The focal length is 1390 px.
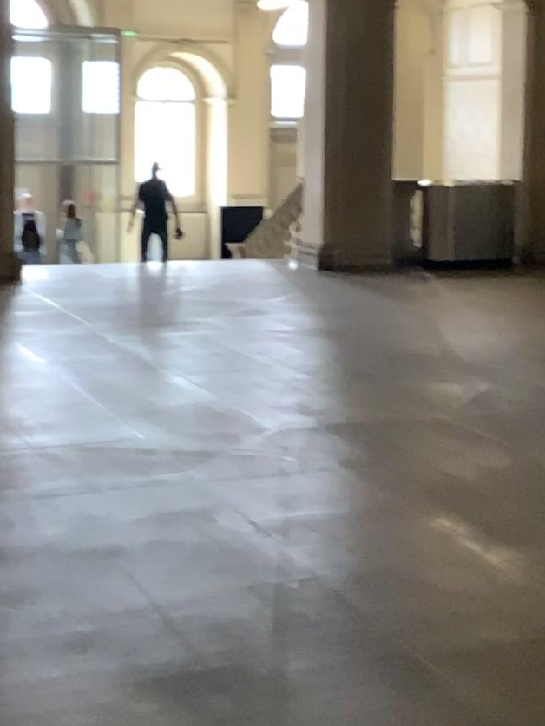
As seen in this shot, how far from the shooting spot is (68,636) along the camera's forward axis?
451cm

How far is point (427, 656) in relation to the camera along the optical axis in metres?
4.37

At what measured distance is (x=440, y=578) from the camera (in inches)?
199

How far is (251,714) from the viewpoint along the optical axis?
3.96m
